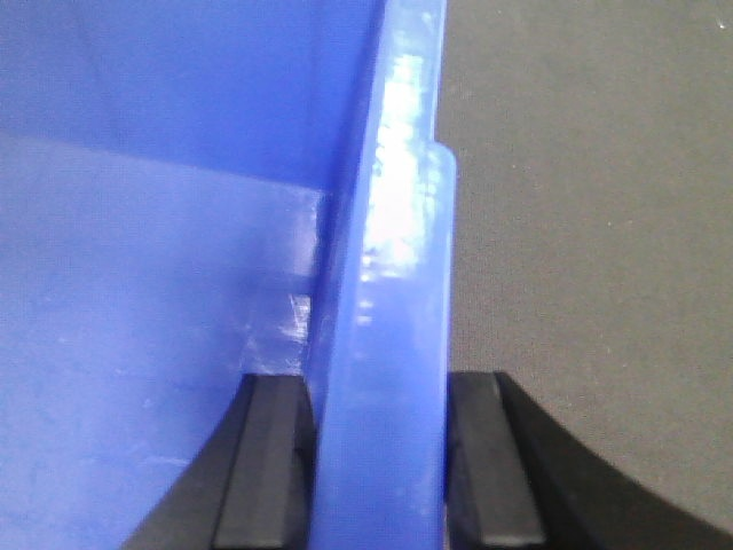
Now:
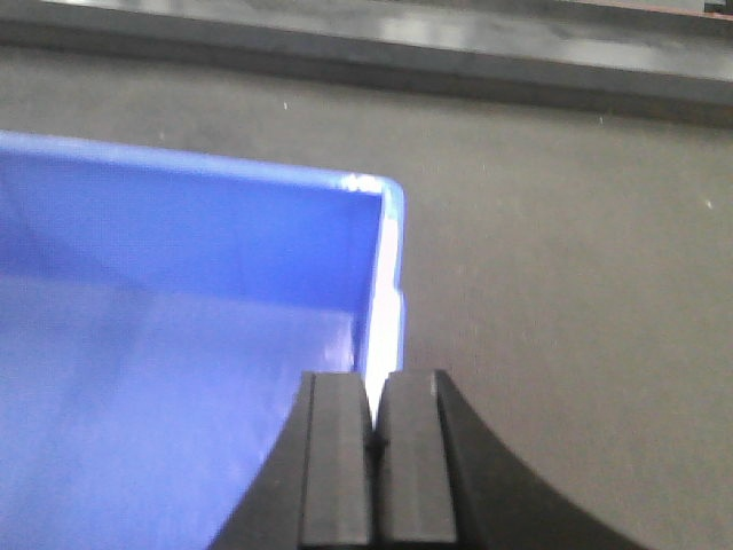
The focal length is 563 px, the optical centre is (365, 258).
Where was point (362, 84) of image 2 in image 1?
out of view
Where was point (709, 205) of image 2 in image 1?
[721, 25]
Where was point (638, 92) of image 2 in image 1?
out of view
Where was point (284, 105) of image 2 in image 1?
out of view
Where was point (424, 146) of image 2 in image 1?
out of view
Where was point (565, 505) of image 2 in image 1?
on the gripper
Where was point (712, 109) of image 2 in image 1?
out of view
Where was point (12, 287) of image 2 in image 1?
out of view
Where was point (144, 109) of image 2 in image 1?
out of view
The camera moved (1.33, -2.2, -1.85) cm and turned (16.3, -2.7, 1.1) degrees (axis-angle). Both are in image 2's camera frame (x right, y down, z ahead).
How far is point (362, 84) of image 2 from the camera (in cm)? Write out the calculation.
Match in image 1: out of view, so can't triangulate
Estimated depth: about 87.3 cm
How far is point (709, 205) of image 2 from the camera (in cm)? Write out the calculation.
Match in image 1: (721, 25)
Lens distortion: small
With the camera's turn undone = (721, 25) rotated by (-16.3, 2.7, -1.1) degrees = (728, 186)
Disparity in x = 728 - 709 = 19 px
Pixels from centre = 728 - 365 = 363 px
Depth = (focal length * move right - pixels from centre * move ahead) / disparity = (563 * 1.33 - 363 * (-1.85)) / 19 = (748.79 - (-671.55)) / 19 = 1420.34 / 19 = 74.8 cm
